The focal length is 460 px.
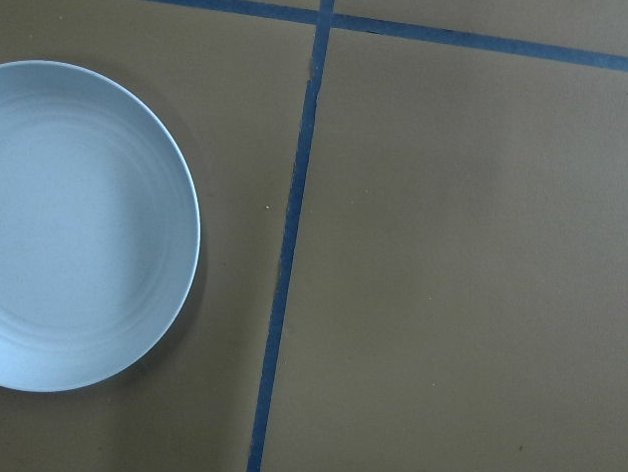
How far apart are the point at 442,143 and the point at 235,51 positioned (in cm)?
16.4

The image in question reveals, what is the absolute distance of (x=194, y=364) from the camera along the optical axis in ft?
1.138

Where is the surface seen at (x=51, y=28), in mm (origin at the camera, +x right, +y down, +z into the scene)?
(-193, -153, 337)

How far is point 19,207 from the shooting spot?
13.31 inches

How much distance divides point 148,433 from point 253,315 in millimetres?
121

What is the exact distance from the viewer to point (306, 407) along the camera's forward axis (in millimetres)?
346

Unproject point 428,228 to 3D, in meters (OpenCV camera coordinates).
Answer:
(0.084, -0.006, 0.338)

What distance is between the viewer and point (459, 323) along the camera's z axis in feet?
1.118

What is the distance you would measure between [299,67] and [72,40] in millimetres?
168

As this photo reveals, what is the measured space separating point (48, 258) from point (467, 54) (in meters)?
0.340

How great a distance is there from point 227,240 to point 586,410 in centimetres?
29.5

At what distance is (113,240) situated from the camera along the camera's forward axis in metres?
0.339

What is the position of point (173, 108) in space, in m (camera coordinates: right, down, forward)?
(-0.103, -0.094, 0.338)

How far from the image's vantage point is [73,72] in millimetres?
318

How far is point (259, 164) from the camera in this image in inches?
13.33

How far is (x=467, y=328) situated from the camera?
0.341m

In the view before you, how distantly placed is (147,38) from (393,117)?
18.9 centimetres

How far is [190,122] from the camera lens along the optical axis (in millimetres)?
338
